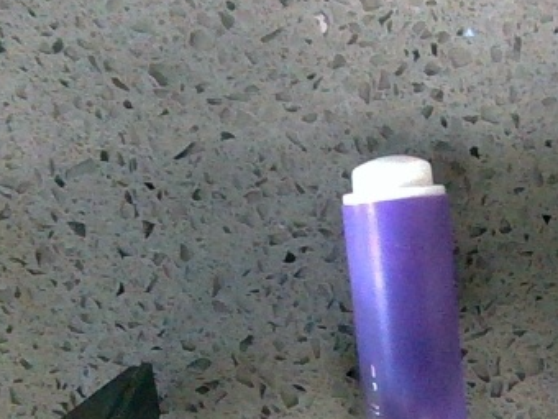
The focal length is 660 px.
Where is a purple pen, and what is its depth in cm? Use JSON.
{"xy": [397, 221], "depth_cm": 9.0}
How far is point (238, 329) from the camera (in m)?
0.104
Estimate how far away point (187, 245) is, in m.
0.103
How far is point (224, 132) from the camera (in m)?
0.102
